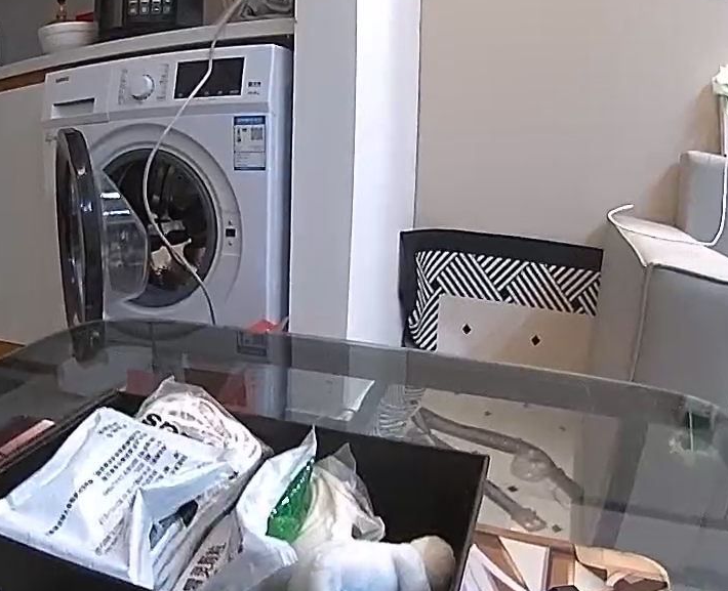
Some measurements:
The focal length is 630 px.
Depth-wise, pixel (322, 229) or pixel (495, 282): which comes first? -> Comparing pixel (322, 229) and pixel (495, 282), the smaller distance from the camera belongs to pixel (322, 229).
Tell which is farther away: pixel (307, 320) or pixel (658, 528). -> Between pixel (307, 320) and pixel (658, 528), the more distant from the lens is pixel (307, 320).
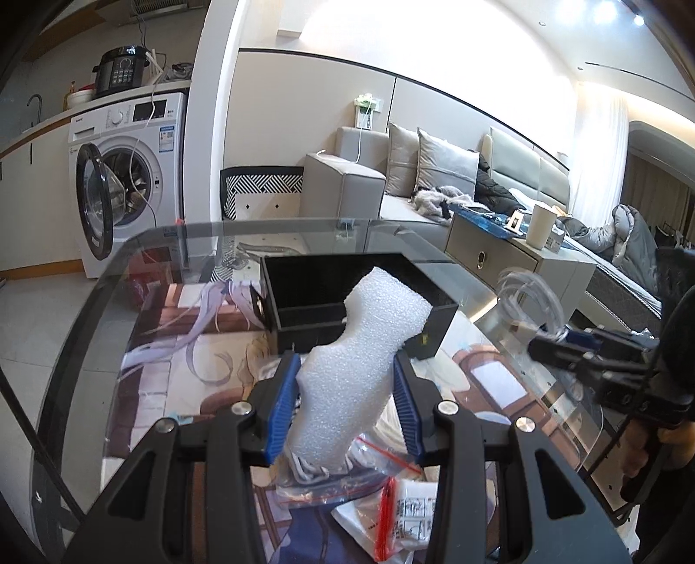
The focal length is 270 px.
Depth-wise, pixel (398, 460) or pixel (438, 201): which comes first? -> Comparing pixel (398, 460) and pixel (438, 201), the smaller distance from the camera belongs to pixel (398, 460).
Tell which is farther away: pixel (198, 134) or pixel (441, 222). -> Between pixel (198, 134) and pixel (441, 222), the more distant from the lens is pixel (441, 222).
